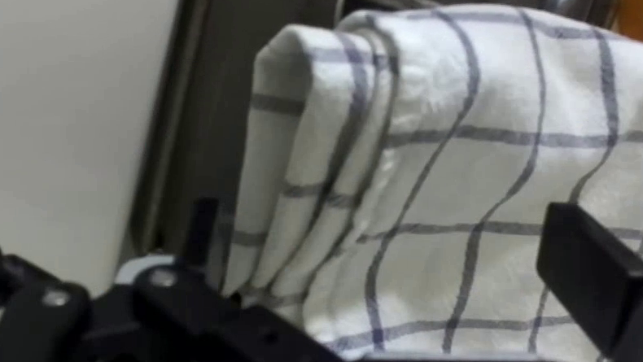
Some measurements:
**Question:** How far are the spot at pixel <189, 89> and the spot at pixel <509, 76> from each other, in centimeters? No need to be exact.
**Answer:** 10 cm

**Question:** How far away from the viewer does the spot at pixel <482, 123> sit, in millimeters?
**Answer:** 178 mm

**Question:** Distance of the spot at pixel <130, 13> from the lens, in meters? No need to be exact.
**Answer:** 0.16 m

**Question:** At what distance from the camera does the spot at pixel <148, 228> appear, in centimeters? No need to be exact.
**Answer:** 19 cm

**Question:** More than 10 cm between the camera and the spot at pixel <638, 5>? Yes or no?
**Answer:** Yes

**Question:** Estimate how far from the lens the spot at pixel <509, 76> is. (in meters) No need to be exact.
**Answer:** 0.18 m

